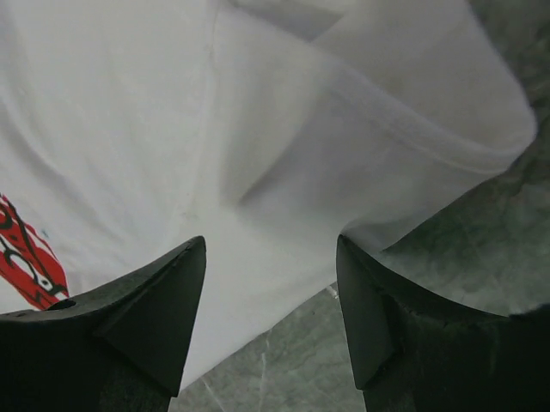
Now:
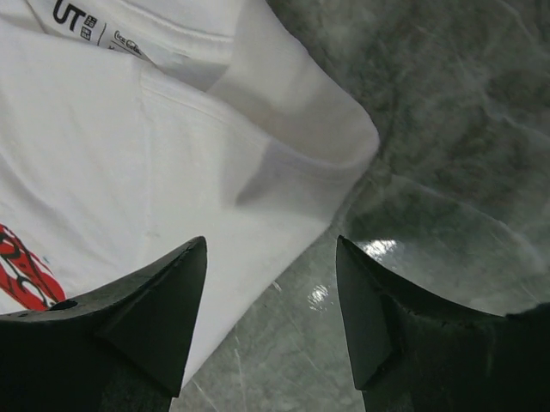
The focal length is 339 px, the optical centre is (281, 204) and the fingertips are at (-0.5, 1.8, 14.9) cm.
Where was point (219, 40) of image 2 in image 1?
out of view
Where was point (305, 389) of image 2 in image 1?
[338, 401]
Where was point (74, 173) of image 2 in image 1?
[97, 135]
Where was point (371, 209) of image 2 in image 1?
[483, 220]
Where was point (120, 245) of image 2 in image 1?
[143, 224]
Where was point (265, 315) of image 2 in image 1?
[310, 322]
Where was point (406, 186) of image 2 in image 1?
[537, 199]
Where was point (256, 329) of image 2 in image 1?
[295, 335]
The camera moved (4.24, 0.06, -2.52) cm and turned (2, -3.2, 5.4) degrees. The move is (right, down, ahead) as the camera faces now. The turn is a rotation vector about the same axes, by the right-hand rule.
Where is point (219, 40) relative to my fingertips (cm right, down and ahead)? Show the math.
Same point in image 1: out of view, so can't triangulate
Estimated depth ~ 13.4 cm
Right of the camera = (x - centre x) * depth / focal length = (219 - 281) * 13.4 / 339 = -2.5 cm
Down from the camera = (y - centre y) * depth / focal length = (40 - 204) * 13.4 / 339 = -6.5 cm
Offset = (right, down, depth) - fingertips = (-2.5, -6.5, 13.4) - (-0.5, 1.8, 14.9) = (-2.0, -8.3, -1.5) cm
Would closing now pinch that exact spot? no
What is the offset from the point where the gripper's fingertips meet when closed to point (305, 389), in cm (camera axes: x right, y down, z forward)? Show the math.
Same point in image 1: (338, 401)
Lens distortion: small
With the camera's turn undone = (338, 401) rotated by (-2, 3.2, -5.4) degrees = (379, 412)
Shift in x = 379 - 305 = 74 px
Pixels from centre = 379 - 281 = 98 px
Depth = (focal length * move right - pixels from centre * move ahead) / shift = (339 * 4.24 - 98 * (-2.52)) / 74 = (1437.36 - (-246.96)) / 74 = 1684.32 / 74 = 22.8 cm
Right of the camera ~ 1.6 cm
Down from the camera ~ 12.6 cm
Offset = (right, down, depth) - fingertips = (1.6, 12.6, 22.8) - (-0.5, 1.8, 14.9) = (2.1, 10.8, 7.9) cm
Would closing now pinch that exact spot? no
